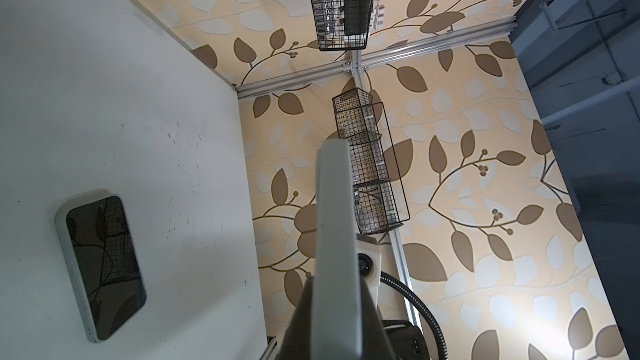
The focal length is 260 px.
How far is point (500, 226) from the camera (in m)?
0.744
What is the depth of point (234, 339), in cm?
54.0
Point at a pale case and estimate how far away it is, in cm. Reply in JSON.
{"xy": [100, 266], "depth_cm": 30.1}
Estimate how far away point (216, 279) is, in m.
0.529
